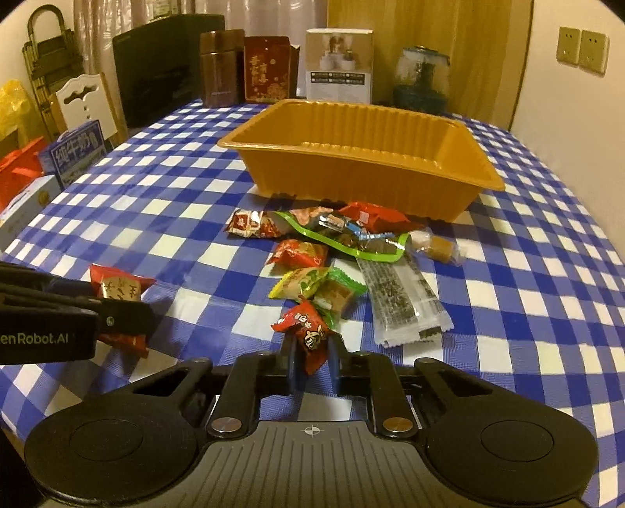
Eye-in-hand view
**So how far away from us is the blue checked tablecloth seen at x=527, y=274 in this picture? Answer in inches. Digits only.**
8.7

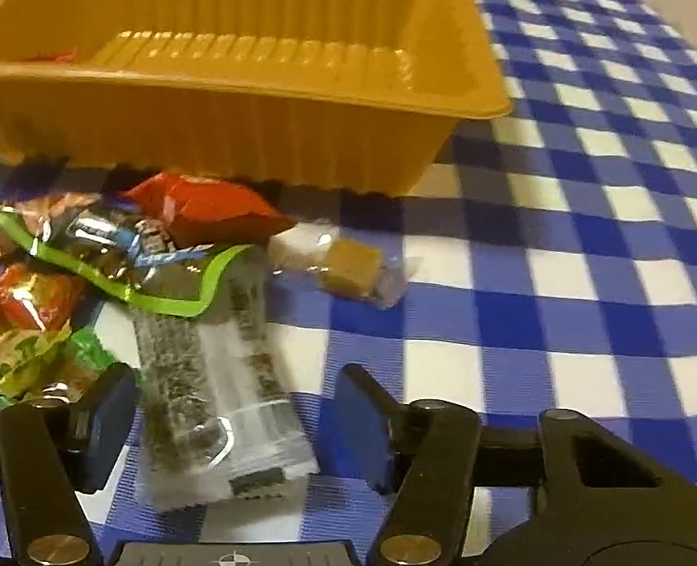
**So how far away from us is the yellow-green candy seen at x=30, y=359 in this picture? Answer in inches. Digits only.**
6.4

